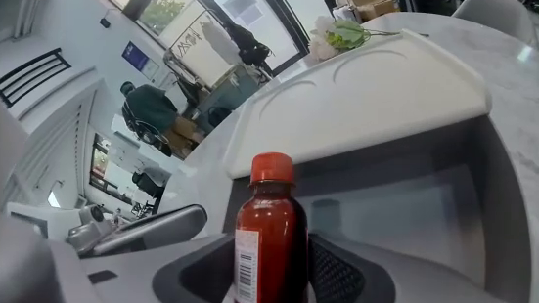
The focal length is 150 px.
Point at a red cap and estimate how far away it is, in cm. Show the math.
Location: (270, 165)
Opposite edges: (251, 167), (292, 167)
Span in pixels = 292 − 251 = 41 px
Physical span ≈ 2.5 cm
Distance from the camera = focal length × physical span / span in pixels = 150 × 2.5 / 41 = 9.1 cm
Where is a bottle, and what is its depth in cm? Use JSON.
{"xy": [272, 226], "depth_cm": 7.6}
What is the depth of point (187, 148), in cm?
182.4
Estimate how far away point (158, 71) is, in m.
1.66
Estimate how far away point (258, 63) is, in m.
1.90
